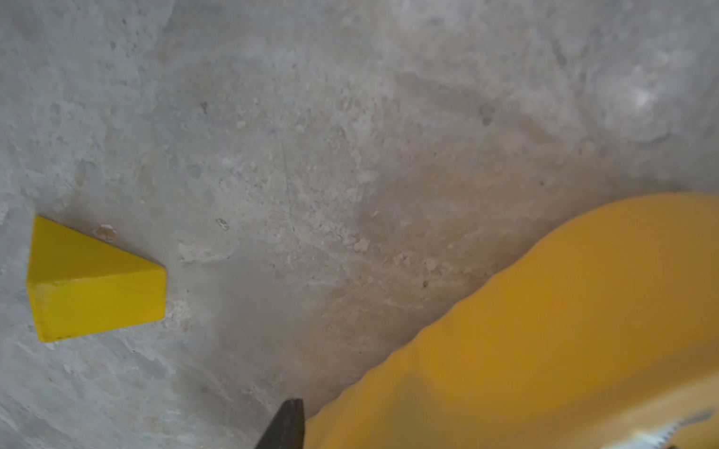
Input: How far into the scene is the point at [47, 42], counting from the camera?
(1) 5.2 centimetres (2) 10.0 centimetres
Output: (2) 10.0 centimetres
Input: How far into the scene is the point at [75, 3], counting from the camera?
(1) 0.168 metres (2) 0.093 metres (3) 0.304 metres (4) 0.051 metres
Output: (2) 0.093 metres
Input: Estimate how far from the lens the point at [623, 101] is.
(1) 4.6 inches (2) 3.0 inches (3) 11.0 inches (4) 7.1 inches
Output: (2) 3.0 inches
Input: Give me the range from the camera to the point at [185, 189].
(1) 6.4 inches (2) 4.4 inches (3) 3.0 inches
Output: (2) 4.4 inches
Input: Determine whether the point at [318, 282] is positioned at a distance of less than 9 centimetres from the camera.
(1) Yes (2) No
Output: (2) No
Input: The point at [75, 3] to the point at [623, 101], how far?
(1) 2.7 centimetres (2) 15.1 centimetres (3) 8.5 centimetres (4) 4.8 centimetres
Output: (2) 15.1 centimetres
